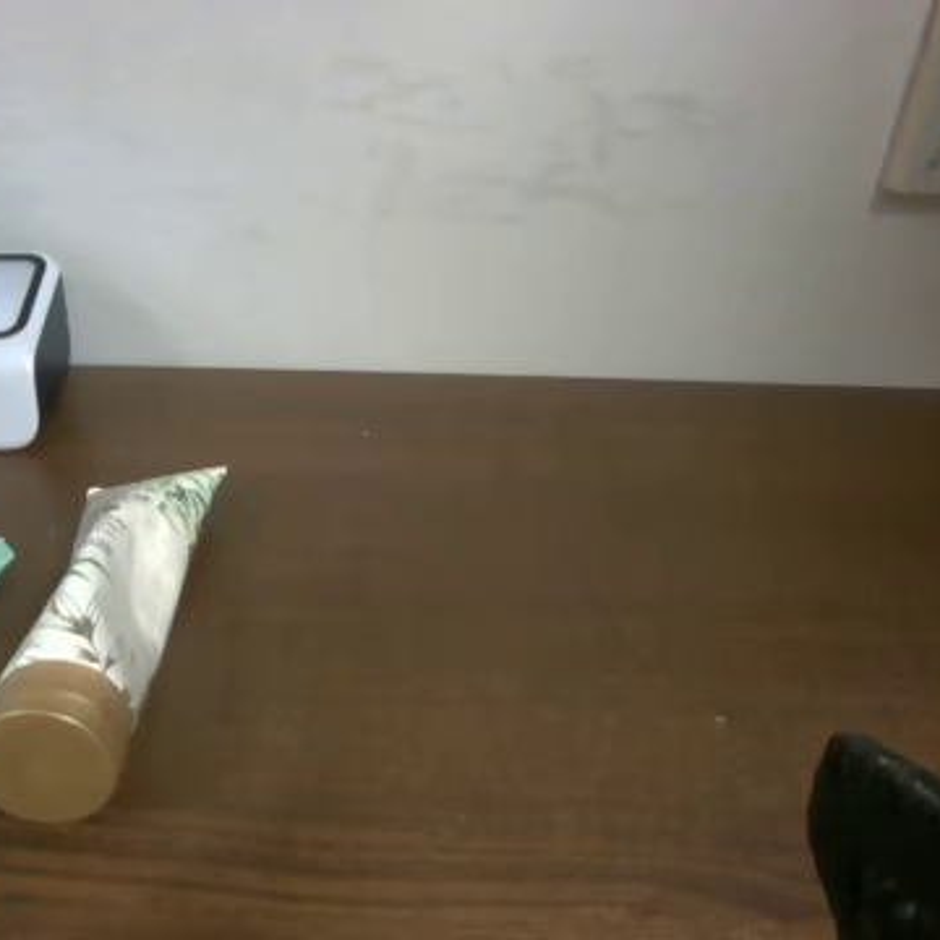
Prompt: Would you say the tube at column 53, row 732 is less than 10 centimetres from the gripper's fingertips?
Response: Nope

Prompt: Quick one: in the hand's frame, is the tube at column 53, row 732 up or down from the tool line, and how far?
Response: Down 11.7 centimetres

